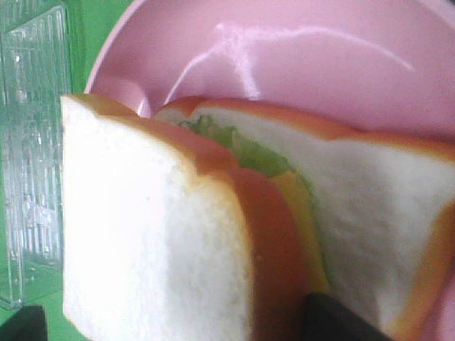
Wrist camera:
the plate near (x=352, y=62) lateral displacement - Right: 6.1 centimetres
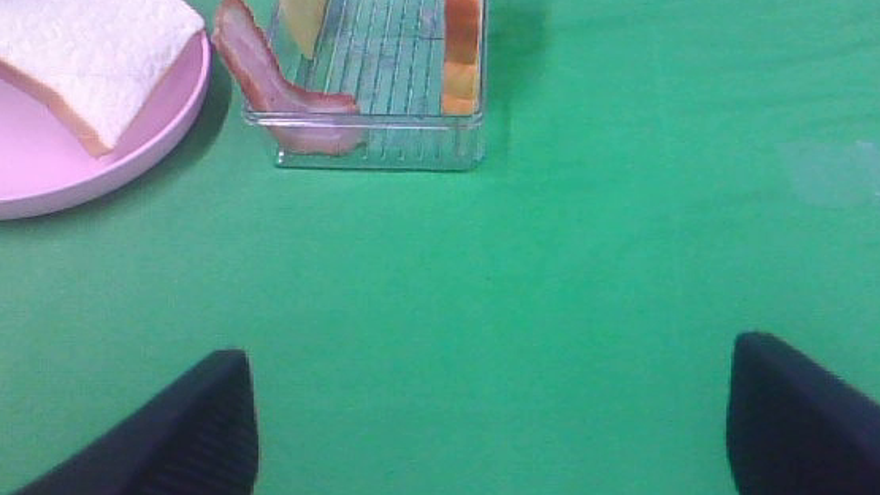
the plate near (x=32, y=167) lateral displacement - Left: 24.7 centimetres
